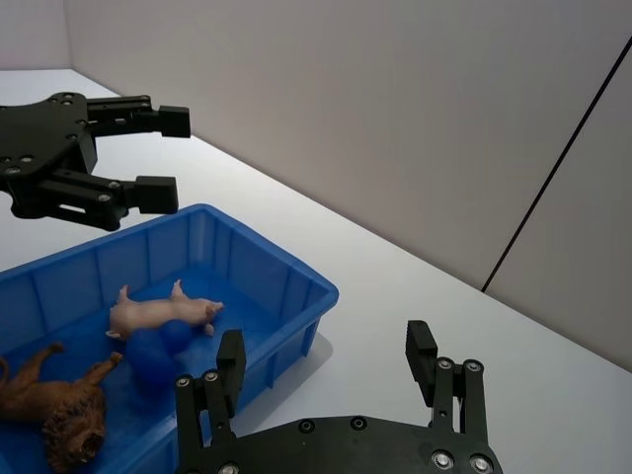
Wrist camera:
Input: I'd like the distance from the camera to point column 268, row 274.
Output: About 14.4 inches.
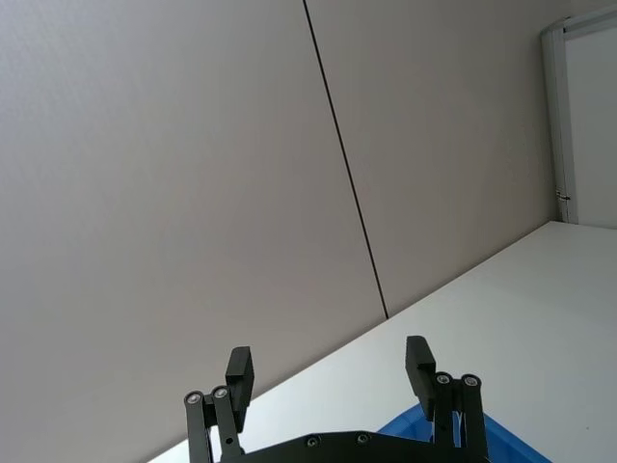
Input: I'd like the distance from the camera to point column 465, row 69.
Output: About 24.0 inches.
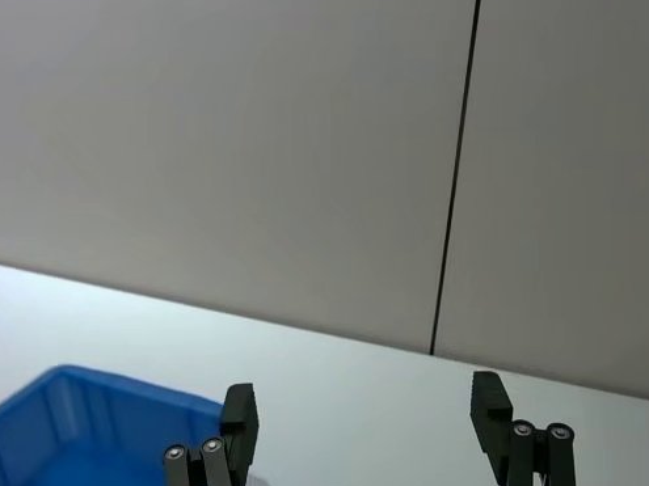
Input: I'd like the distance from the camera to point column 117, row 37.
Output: About 22.1 inches.
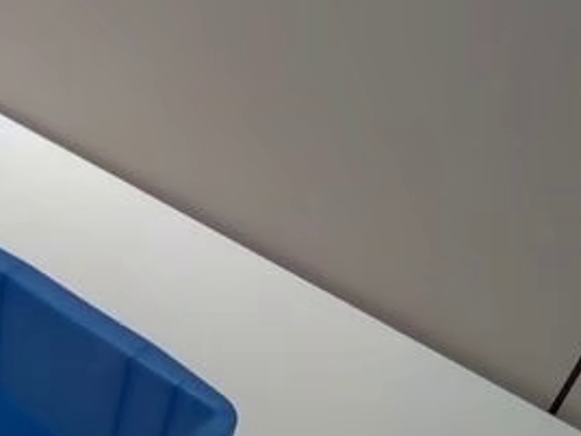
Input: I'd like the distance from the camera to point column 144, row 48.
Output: About 23.3 inches.
